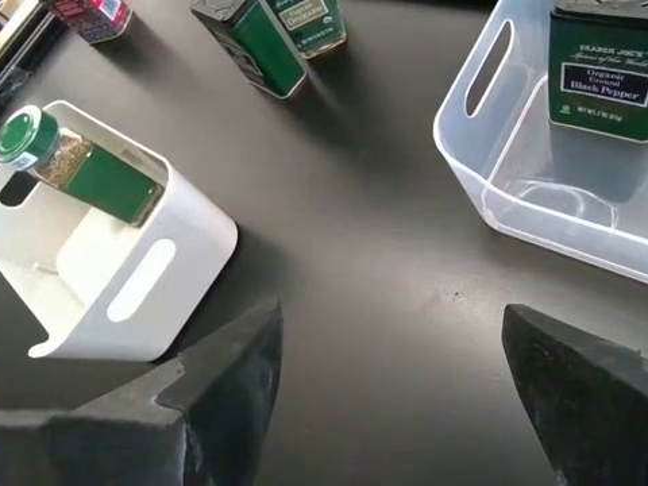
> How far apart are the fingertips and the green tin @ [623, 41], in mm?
174
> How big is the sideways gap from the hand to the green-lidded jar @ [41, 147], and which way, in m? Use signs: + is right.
-0.217
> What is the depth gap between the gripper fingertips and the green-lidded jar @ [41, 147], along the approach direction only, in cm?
19.4
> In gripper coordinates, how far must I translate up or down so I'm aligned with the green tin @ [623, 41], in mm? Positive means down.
-72
